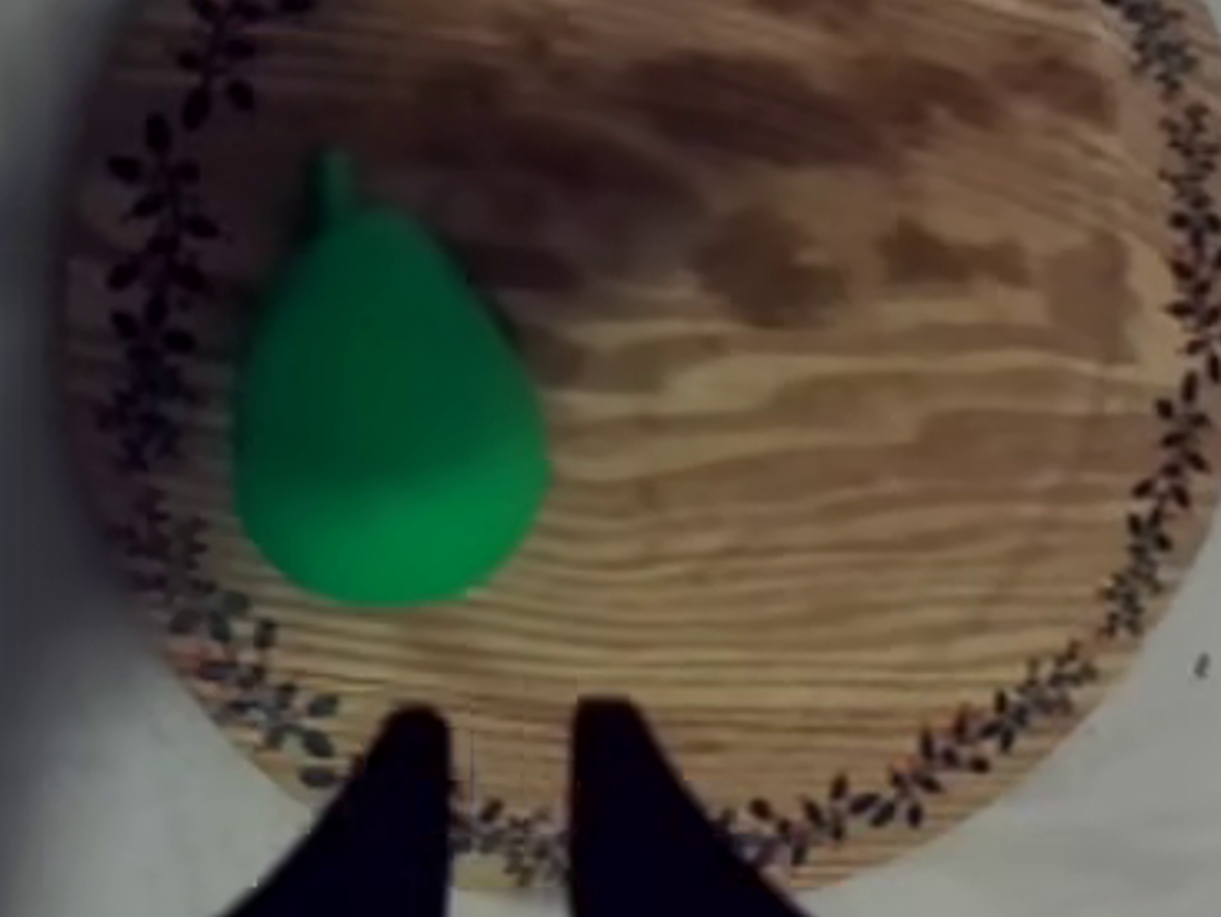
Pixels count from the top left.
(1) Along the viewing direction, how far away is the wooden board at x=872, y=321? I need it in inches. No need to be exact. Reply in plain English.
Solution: The depth of the wooden board at x=872, y=321 is 12 in.
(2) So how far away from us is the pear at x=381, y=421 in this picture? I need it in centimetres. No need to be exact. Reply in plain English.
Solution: The pear at x=381, y=421 is at a depth of 24 cm.
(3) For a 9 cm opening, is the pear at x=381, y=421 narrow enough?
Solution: Yes
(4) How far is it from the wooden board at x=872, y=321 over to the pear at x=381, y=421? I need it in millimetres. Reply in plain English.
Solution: distance from the wooden board at x=872, y=321 to the pear at x=381, y=421 is roughly 130 mm
